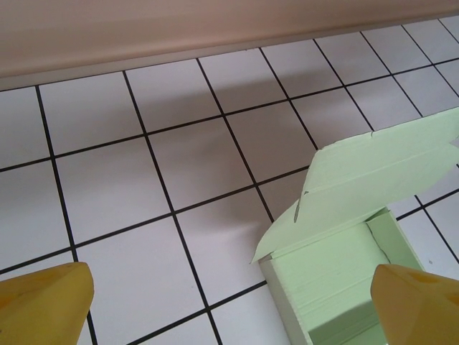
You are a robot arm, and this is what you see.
Counting only the direction the gripper points, the paper box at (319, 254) is ahead of the jaw tips by 17.2 cm.
Compared with the jaws, the paper box is off to the right.
